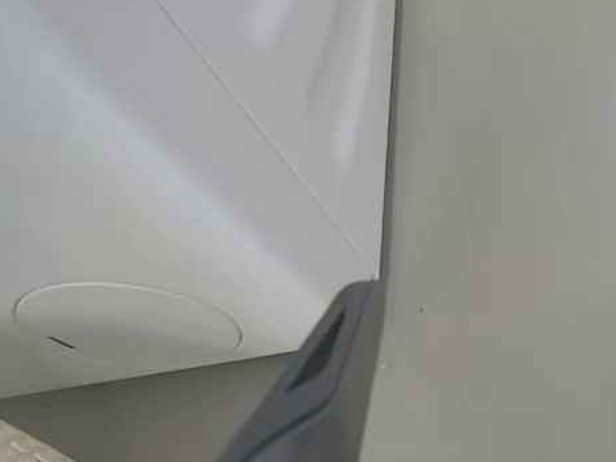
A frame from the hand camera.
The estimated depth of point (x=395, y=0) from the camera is 49 cm.
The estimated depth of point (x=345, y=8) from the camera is 40 cm.
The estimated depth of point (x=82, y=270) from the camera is 31 cm.
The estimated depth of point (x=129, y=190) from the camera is 25 cm.
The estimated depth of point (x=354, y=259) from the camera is 35 cm.
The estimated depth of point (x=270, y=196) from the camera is 29 cm.
